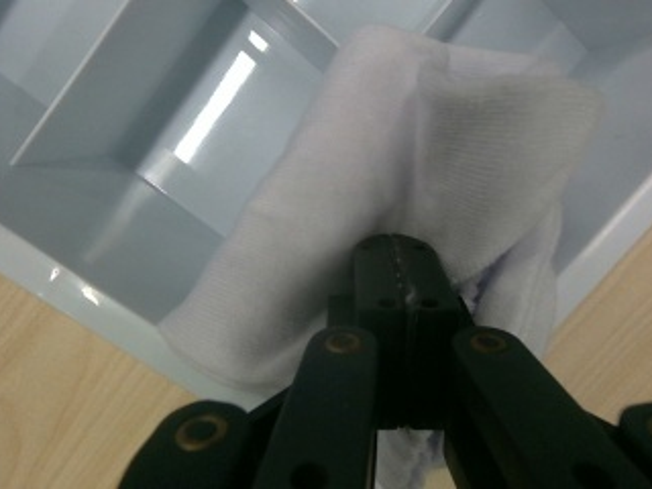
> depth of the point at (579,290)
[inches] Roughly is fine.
4 inches.
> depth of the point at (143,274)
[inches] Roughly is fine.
4 inches.
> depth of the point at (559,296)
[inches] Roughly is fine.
4 inches.
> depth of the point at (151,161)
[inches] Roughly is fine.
7 inches.
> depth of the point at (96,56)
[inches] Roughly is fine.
4 inches.
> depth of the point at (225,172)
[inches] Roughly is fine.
7 inches.
